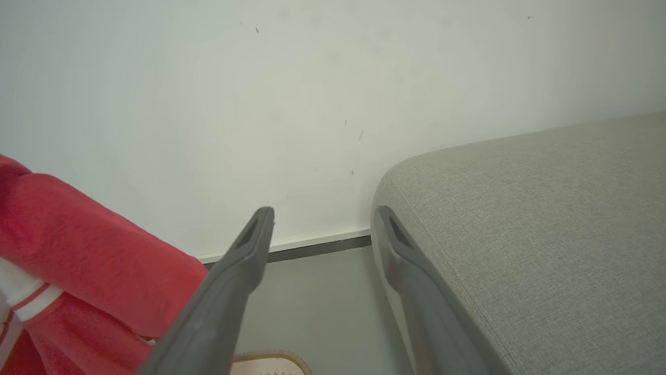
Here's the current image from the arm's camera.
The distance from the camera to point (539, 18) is 47.8 cm.
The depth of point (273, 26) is 46.5 cm.
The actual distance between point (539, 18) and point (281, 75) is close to 53.0 cm.
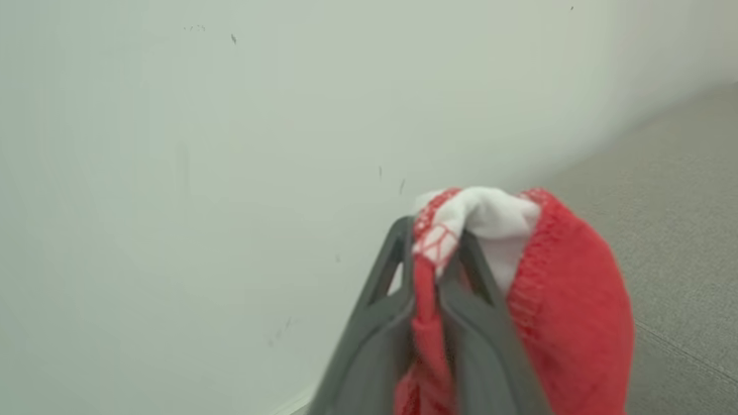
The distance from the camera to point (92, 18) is 45.5 cm.
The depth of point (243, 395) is 66.7 cm.
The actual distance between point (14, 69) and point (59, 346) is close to 27.6 cm.
